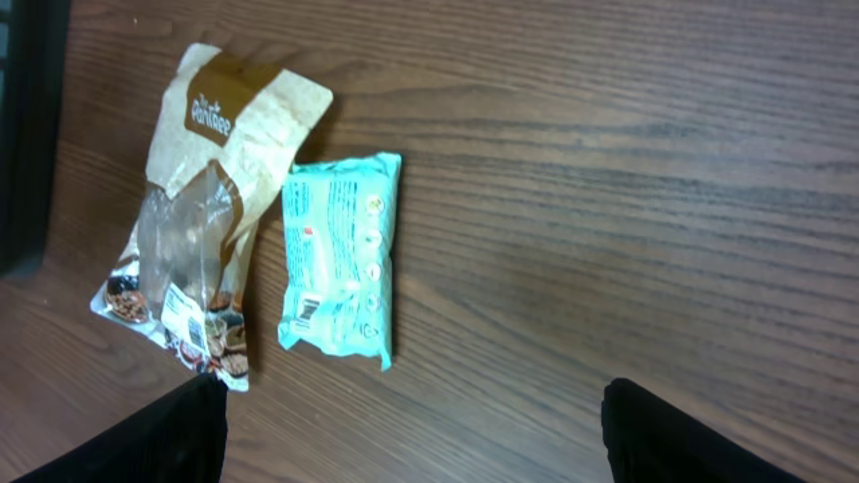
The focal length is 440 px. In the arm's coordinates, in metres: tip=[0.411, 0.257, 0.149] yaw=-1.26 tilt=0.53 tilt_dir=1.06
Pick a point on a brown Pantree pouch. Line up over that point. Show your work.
Brown Pantree pouch: at (243, 109)
Where the gripper would land: (532, 291)
Offset right in the image ≈ -0.171 m
Offset up in the image ≈ 0.105 m
Image right, in the arm's axes = (cos(yaw), sin(yaw)) = (cos(-1.26), sin(-1.26)) = (0.306, -0.952)
Image up, in the arm's axes = (-sin(yaw), cos(yaw)) = (0.952, 0.306)
Move = offset right × image right + offset up × image up = -0.171 × (0.306, -0.952) + 0.105 × (0.952, 0.306) = (0.048, 0.195) m
Target = tip + move = (0.411, 0.257) + (0.048, 0.195) = (0.459, 0.452) m
Distance to move = √(0.048² + 0.195²) = 0.201 m
Already lined up (within 0.02 m)? 0.201 ≥ 0.02, so no
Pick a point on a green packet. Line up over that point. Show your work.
Green packet: at (341, 192)
Where the gripper would land: (532, 291)
Offset right in the image ≈ -0.107 m
Offset up in the image ≈ 0.054 m
Image right, in the arm's axes = (cos(yaw), sin(yaw)) = (cos(-1.26), sin(-1.26)) = (0.306, -0.952)
Image up, in the arm's axes = (-sin(yaw), cos(yaw)) = (0.952, 0.306)
Move = offset right × image right + offset up × image up = -0.107 × (0.306, -0.952) + 0.054 × (0.952, 0.306) = (0.019, 0.118) m
Target = tip + move = (0.411, 0.257) + (0.019, 0.118) = (0.430, 0.375) m
Distance to move = √(0.019² + 0.118²) = 0.120 m
Already lined up (within 0.02 m)? 0.120 ≥ 0.02, so no
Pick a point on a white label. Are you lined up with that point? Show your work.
White label: at (183, 317)
Where the gripper would land: (532, 291)
Offset right in the image ≈ -0.228 m
Offset up in the image ≈ -0.029 m
Image right, in the arm's axes = (cos(yaw), sin(yaw)) = (cos(-1.26), sin(-1.26)) = (0.306, -0.952)
Image up, in the arm's axes = (-sin(yaw), cos(yaw)) = (0.952, 0.306)
Move = offset right × image right + offset up × image up = -0.228 × (0.306, -0.952) + (-0.029) × (0.952, 0.306) = (-0.097, 0.208) m
Target = tip + move = (0.411, 0.257) + (-0.097, 0.208) = (0.314, 0.465) m
Distance to move = √((-0.097)² + 0.208²) = 0.230 m
Lined up (within 0.02 m)? 0.230 ≥ 0.02, so no
